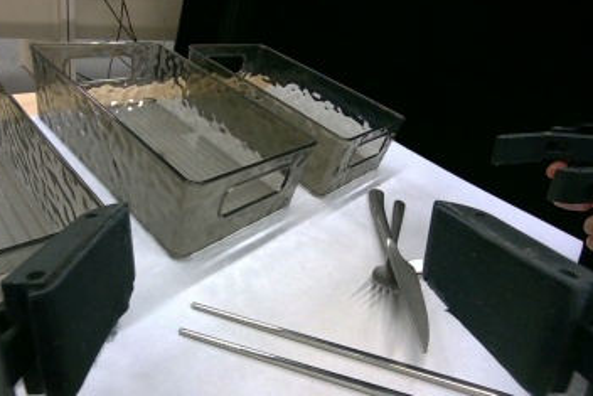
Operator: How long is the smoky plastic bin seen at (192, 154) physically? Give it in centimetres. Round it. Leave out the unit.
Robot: 28
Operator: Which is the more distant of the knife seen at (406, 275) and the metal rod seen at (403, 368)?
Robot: knife
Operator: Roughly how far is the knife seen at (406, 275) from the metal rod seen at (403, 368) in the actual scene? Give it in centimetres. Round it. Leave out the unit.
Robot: 8
